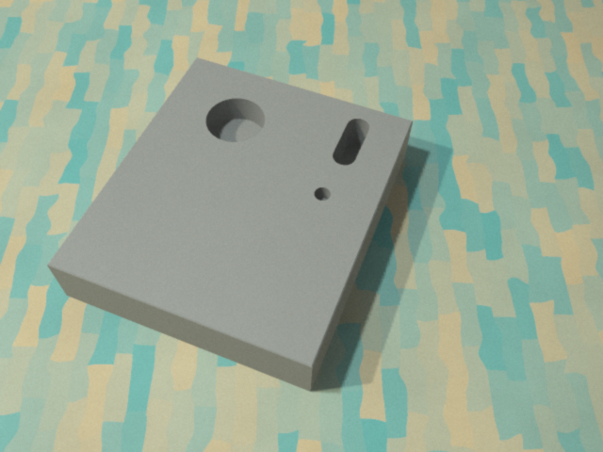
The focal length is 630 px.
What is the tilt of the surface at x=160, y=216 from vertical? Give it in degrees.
90
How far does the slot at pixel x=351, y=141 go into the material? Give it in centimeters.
1.9
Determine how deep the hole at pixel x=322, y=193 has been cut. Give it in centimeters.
0.8
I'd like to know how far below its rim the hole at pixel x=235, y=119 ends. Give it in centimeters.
1.4
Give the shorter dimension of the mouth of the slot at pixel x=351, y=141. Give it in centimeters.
1.1
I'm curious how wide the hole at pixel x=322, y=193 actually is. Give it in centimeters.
0.7
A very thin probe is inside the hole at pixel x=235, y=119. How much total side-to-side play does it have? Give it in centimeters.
2.7
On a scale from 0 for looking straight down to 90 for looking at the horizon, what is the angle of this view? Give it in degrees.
33
